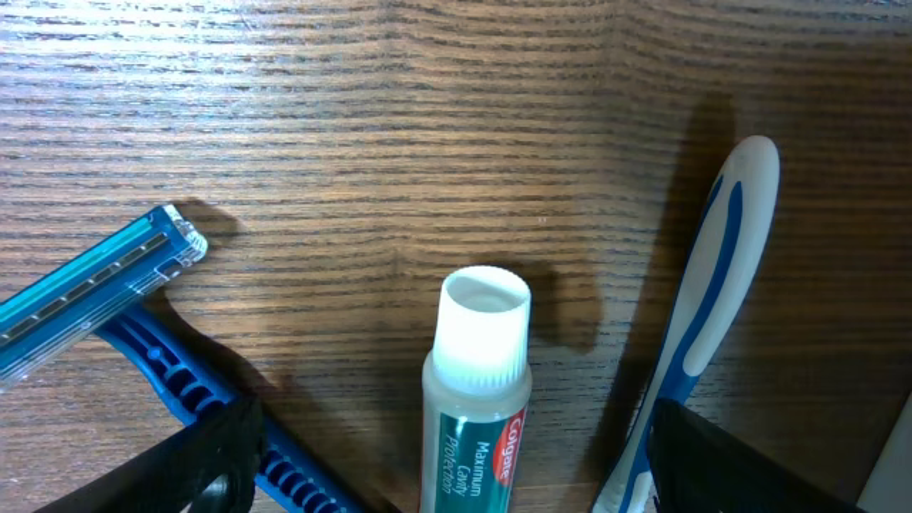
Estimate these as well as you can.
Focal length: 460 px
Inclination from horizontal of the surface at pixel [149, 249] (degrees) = 47
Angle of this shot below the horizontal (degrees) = 63
